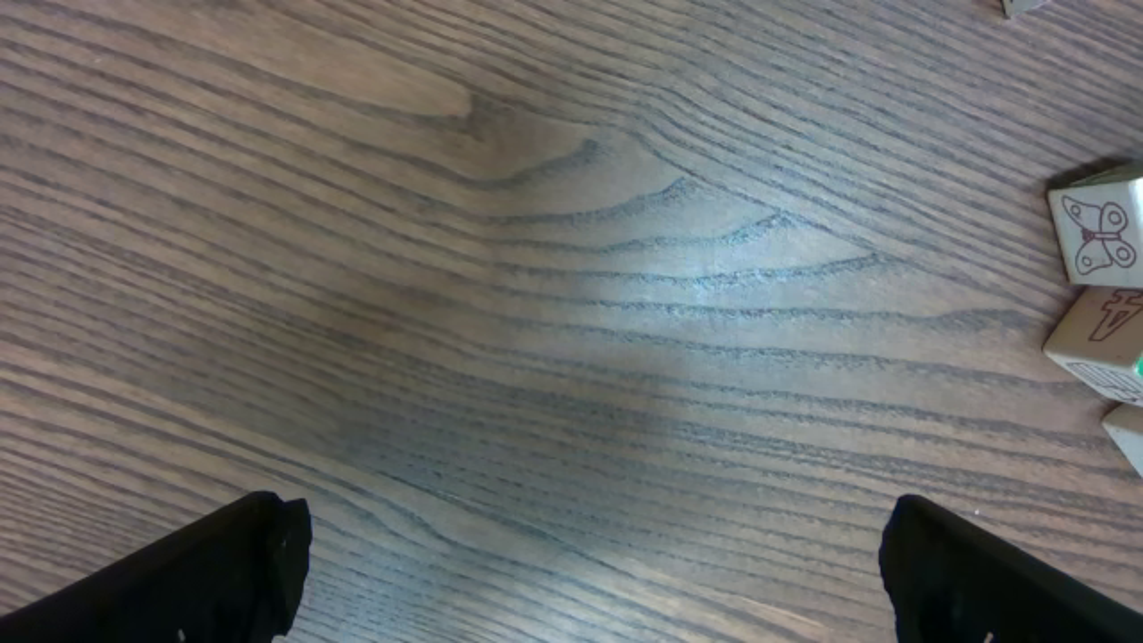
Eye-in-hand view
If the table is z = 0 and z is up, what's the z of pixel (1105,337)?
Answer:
19 mm.
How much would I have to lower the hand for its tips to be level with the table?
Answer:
89 mm.
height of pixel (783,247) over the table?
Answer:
0 mm.
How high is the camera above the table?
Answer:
180 mm.
